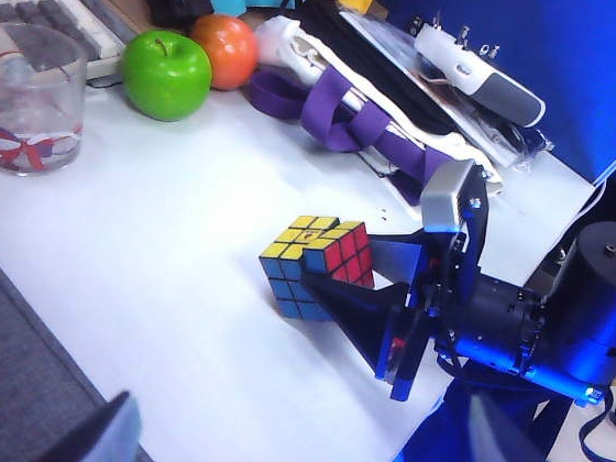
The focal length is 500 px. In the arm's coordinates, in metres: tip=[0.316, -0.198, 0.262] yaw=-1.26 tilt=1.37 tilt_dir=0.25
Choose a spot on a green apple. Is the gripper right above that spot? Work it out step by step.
Green apple: pixel (166, 68)
Spot straight below the gripper: below the picture
Gap right in the picture ≈ -0.119 m
Gap up in the picture ≈ 0.365 m
Picture right, in the arm's axes = (cos(yaw), sin(yaw)) = (cos(-1.26), sin(-1.26)) = (0.306, -0.952)
Picture up, in the arm's axes = (-sin(yaw), cos(yaw)) = (0.952, 0.306)
Move = gap right × picture right + gap up × picture up = -0.119 × (0.306, -0.952) + 0.365 × (0.952, 0.306) = (0.311, 0.225) m
Goal = tip + move = (0.316, -0.198) + (0.311, 0.225) = (0.627, 0.027) m
Distance to move = √(0.311² + 0.225²) = 0.384 m
Lined up (within 0.02 m)? 0.384 ≥ 0.02, so no
